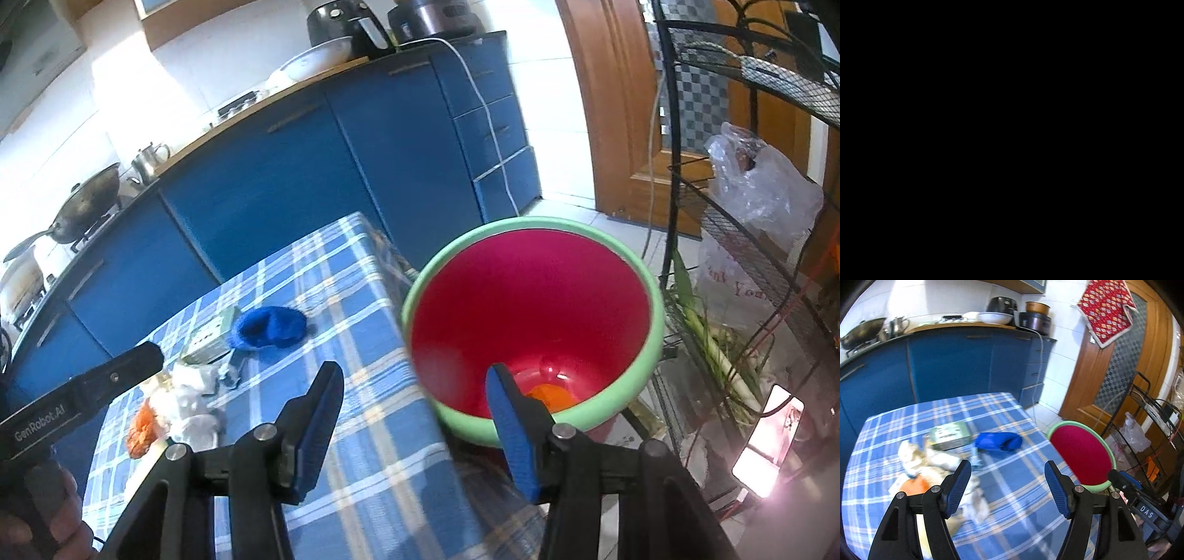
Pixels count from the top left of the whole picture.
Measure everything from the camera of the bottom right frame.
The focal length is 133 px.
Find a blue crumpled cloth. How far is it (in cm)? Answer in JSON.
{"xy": [999, 441], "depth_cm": 23.1}
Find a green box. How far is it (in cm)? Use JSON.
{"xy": [950, 435], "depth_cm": 24.9}
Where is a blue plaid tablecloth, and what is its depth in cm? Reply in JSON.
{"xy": [1012, 495], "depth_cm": 20.3}
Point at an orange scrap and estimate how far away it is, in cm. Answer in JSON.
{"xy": [913, 485], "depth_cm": 14.1}
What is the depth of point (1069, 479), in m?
0.08
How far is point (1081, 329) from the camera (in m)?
0.83
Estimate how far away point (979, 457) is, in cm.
25.4
